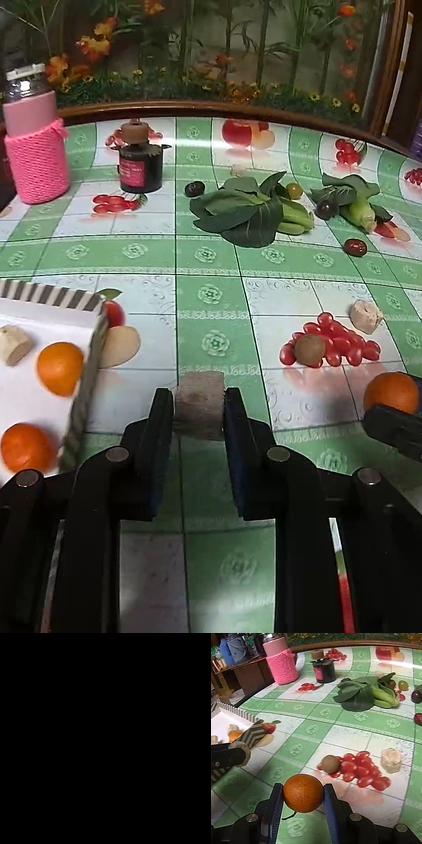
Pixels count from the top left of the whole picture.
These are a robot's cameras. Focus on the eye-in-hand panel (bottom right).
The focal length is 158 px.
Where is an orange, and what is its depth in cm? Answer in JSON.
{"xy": [303, 793], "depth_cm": 10.1}
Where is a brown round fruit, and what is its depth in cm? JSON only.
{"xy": [330, 764], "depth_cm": 18.0}
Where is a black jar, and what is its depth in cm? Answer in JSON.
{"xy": [324, 672], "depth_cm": 36.7}
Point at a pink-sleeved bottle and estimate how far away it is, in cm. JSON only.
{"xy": [281, 659], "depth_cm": 39.5}
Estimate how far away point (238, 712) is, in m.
0.308
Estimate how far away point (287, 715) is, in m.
0.313
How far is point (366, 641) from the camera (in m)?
0.853
